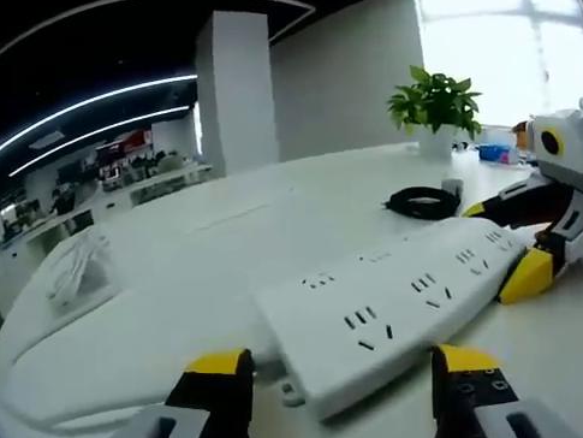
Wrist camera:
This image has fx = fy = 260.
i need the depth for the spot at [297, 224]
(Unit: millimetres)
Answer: 350
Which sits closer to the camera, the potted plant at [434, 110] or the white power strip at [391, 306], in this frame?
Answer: white power strip
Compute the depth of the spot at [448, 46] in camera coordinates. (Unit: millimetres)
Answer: 1432
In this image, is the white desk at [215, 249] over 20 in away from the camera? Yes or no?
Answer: No.
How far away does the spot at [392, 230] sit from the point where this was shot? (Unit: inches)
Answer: 11.3
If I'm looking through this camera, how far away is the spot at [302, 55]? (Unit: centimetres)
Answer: 267.6
